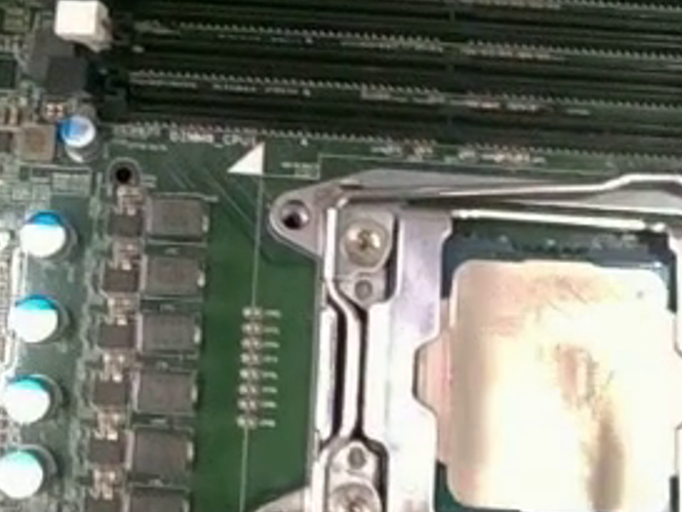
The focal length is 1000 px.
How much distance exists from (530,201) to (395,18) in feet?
0.139

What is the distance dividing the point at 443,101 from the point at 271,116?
33 mm

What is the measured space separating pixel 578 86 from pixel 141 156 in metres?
0.084

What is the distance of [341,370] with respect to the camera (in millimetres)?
177

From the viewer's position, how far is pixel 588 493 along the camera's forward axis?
0.176m

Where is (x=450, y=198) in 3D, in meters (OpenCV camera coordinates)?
(0.020, -0.011, 0.185)

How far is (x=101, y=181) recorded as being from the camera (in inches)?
7.09

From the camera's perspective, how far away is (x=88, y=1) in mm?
165

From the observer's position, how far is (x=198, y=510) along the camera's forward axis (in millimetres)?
175

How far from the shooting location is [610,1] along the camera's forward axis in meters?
0.195

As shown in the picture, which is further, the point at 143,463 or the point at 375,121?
the point at 375,121

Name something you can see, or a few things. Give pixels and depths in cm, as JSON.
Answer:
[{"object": "cpu cover", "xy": [363, 343], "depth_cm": 17.7}]

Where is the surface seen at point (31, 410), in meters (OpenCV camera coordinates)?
(-0.053, 0.026, 0.165)

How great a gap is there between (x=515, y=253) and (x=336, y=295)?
0.034 m

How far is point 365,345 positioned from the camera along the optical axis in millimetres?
177

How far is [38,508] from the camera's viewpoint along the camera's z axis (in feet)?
0.563
